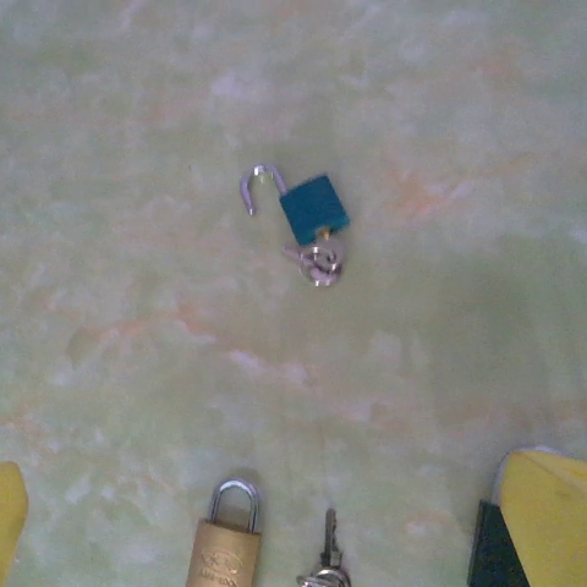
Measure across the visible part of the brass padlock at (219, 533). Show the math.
True size ≈ 2.5 cm
Edges: (196, 529), (259, 540)
Apparent size = √((259 - 196)² + (540 - 529)²) = 64 px
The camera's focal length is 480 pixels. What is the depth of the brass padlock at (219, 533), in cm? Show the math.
Depth = focal length · true size / apparent size = 480 · 2.5 / 64 = 18.8 cm
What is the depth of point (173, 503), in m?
0.195
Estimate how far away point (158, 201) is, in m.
0.245
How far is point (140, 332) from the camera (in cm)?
22.4
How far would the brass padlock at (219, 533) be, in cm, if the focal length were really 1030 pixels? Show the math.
Depth = focal length · true size / apparent size = 1030 · 2.5 / 64 = 40.2 cm
